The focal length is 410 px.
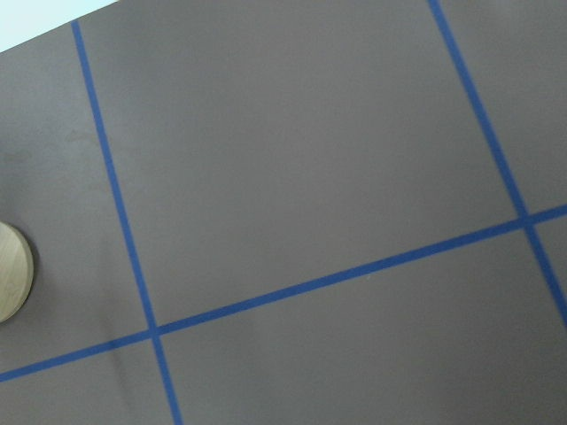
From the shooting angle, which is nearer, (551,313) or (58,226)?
(551,313)

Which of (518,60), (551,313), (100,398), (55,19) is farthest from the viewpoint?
(55,19)

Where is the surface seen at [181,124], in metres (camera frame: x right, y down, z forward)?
(-0.117, -0.103, 0.469)

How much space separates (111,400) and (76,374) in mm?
51

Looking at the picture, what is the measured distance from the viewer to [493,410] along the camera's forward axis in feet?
1.25

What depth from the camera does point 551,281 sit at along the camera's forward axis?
0.38 metres

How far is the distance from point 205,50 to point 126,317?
0.32 meters

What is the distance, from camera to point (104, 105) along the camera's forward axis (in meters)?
0.49

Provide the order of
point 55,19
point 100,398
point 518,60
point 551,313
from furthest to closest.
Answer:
1. point 55,19
2. point 100,398
3. point 518,60
4. point 551,313

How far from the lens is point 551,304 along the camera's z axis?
1.245 feet

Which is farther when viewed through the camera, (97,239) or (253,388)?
(97,239)

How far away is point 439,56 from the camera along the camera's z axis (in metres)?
0.42

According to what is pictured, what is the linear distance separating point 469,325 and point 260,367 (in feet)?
0.69

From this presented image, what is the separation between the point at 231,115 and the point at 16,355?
0.38 metres

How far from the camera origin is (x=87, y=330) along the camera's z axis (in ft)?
1.54

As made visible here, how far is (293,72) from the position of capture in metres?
0.45

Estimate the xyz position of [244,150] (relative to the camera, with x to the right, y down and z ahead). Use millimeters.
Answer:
(-44, -71, 451)

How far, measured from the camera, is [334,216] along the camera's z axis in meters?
0.43

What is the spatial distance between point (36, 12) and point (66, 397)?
0.47 metres

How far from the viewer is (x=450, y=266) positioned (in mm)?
400

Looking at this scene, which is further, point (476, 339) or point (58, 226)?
point (58, 226)

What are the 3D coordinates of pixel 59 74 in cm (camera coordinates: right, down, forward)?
(-27.6, -17.3, 50.7)

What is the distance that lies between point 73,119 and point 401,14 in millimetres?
395
